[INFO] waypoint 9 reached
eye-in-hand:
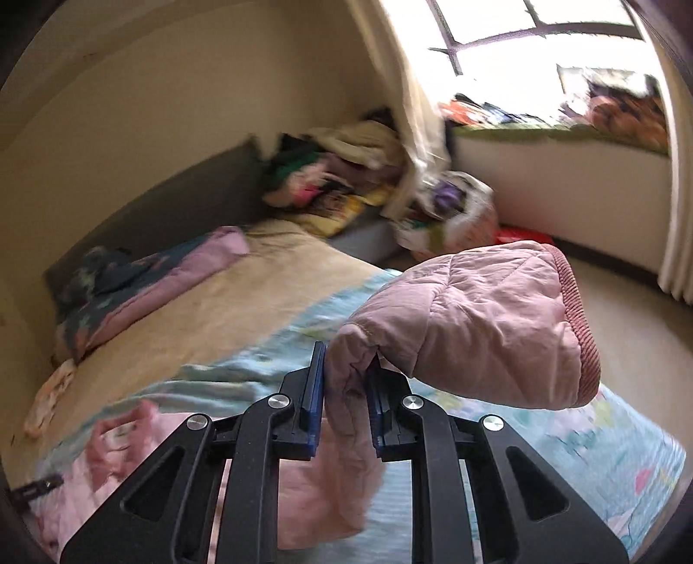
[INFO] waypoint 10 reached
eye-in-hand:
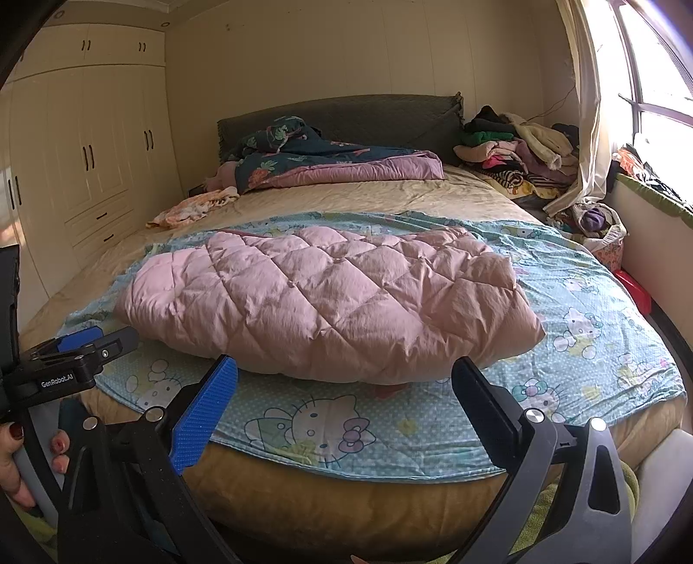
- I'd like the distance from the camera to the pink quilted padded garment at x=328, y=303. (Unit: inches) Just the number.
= 10.3
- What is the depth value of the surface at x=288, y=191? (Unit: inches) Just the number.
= 51.3
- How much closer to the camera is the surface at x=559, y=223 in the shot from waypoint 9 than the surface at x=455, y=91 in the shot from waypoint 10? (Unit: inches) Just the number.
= 30.1
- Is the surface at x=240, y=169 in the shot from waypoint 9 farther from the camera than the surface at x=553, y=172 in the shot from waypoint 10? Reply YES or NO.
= YES
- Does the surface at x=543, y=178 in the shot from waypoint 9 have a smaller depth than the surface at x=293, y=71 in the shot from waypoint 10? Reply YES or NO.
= YES
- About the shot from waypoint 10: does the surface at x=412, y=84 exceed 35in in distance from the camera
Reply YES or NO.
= YES
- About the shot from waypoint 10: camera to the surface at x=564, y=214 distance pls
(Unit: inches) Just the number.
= 47.1
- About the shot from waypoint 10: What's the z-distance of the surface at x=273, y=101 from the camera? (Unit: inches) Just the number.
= 77.7
